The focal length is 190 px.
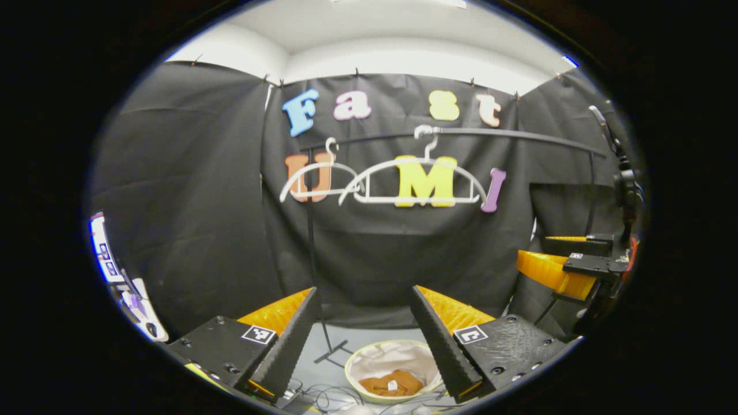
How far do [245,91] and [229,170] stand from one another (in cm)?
58.3

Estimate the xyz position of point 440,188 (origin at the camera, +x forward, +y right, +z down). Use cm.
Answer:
(74.8, 32.1, -10.8)

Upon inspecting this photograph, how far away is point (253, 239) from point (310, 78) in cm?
113.3

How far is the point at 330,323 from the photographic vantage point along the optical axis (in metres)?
0.942

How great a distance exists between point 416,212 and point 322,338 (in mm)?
961

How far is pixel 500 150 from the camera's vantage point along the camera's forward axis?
2.353ft

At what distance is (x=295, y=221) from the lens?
0.879 metres

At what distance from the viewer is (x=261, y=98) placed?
828 millimetres

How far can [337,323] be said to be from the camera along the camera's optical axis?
934mm

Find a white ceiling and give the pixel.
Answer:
(374,29)

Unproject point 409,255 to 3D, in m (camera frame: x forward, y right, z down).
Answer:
(0.835, 0.201, 0.238)

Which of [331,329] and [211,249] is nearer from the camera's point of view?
[211,249]

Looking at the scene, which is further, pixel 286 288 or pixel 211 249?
pixel 286 288

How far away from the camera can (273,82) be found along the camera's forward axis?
2.654ft

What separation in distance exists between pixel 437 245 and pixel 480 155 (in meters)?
0.547

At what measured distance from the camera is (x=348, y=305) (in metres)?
0.915

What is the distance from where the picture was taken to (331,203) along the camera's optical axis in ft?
2.788
